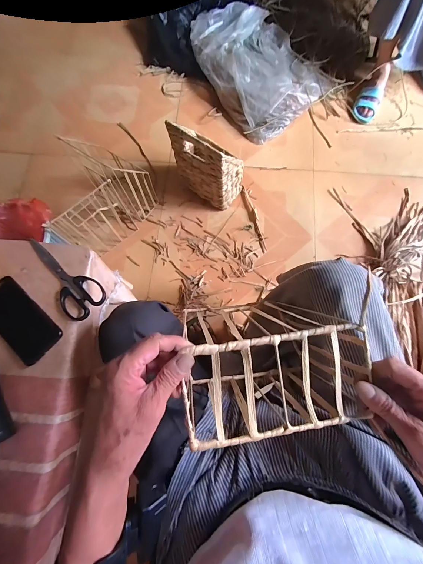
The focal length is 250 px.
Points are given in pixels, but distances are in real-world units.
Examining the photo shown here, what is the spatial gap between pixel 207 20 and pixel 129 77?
419mm

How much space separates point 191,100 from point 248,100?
0.277 metres

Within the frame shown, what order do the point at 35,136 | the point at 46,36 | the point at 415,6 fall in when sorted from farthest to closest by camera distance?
the point at 46,36 > the point at 35,136 > the point at 415,6

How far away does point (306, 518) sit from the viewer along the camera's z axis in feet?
0.834

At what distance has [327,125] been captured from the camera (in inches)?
42.55

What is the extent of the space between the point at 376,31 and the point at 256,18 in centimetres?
49.9

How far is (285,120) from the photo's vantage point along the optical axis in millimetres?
1044

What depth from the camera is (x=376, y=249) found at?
921 mm

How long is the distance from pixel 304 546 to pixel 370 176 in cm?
116.3

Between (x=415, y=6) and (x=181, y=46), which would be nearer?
(x=415, y=6)

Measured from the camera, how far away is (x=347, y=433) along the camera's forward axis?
1.116 feet

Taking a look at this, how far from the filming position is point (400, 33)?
885 mm

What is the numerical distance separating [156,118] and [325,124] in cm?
73.5

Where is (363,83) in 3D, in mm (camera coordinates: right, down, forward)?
(641, -832, 1064)

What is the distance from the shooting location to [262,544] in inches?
9.40

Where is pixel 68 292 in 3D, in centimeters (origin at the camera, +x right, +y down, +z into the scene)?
(-25.8, 2.0, 45.6)

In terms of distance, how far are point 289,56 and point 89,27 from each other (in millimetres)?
969

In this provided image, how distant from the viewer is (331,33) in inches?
41.76

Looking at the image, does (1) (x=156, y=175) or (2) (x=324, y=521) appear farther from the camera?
(1) (x=156, y=175)

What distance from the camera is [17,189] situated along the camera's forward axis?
3.483 feet

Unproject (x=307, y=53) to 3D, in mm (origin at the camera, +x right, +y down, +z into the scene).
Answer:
(423, -1005, 1114)

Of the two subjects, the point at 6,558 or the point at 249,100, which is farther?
the point at 249,100

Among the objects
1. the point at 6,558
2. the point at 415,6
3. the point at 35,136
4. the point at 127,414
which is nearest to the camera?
the point at 127,414
